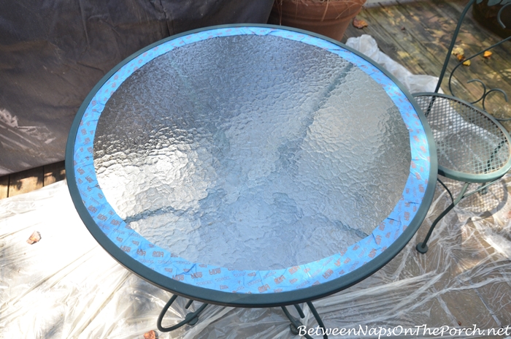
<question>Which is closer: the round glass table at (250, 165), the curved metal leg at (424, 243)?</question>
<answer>The round glass table is nearer.</answer>
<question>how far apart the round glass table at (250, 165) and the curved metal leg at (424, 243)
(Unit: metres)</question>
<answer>Close to 0.795 m.</answer>
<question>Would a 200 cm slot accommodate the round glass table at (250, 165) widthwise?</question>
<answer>yep</answer>
